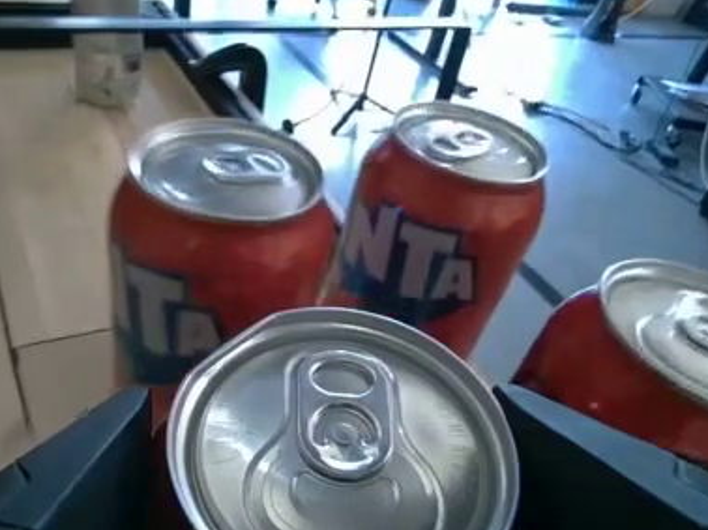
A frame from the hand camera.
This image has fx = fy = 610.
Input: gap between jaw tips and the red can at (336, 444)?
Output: About 1.9 cm straight-line.
